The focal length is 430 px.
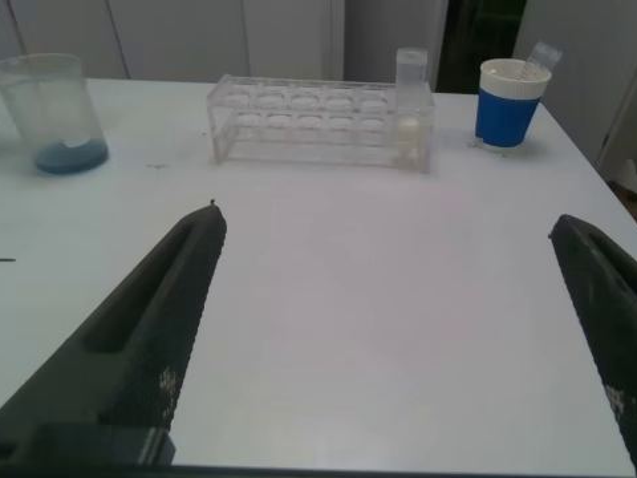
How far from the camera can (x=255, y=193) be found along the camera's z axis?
17.44 inches

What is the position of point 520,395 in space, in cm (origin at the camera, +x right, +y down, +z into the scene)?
(12.8, 9.9, 26.1)

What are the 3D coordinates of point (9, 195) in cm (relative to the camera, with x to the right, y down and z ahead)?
(-30.5, -4.3, 45.0)

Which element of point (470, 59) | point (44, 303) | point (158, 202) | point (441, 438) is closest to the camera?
point (441, 438)

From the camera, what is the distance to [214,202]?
1.416 ft

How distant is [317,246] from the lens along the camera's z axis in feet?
1.238

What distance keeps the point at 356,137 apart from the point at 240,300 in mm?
222

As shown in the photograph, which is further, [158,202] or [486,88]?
[486,88]

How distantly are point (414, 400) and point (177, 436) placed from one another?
14.2 centimetres

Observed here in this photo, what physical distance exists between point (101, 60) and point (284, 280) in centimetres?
136.9

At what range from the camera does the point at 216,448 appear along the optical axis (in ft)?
0.808

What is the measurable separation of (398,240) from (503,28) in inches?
91.44

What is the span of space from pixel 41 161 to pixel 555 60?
1.841 feet

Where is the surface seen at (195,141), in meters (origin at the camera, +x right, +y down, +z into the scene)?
(-0.147, -0.118, 0.534)

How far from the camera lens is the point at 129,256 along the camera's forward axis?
37.2 centimetres

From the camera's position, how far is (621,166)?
5.220ft

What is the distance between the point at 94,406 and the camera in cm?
6.6

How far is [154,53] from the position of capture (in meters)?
1.387

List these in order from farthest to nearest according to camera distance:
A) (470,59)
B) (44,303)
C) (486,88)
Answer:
(470,59) > (486,88) > (44,303)

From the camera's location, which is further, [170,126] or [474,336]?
[170,126]

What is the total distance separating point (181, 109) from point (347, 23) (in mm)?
839

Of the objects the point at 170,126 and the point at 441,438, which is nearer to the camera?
the point at 441,438

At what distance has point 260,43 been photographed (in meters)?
1.284
